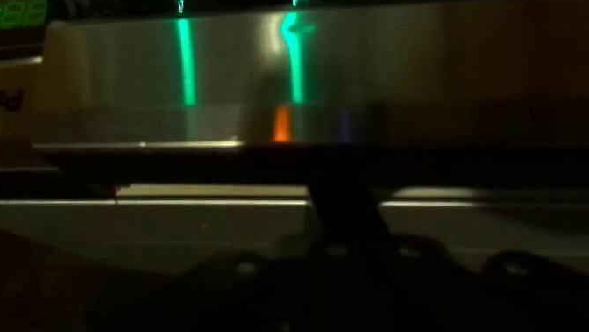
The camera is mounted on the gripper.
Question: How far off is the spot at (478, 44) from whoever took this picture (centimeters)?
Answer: About 14.4 cm.

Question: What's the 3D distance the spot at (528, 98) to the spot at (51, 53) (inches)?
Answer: About 4.7 in.

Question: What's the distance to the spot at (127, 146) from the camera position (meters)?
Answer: About 0.155 m.

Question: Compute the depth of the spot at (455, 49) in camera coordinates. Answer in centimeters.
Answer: About 14.4 cm.

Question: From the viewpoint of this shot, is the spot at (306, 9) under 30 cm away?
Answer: Yes.

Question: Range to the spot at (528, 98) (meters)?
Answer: About 0.140 m.

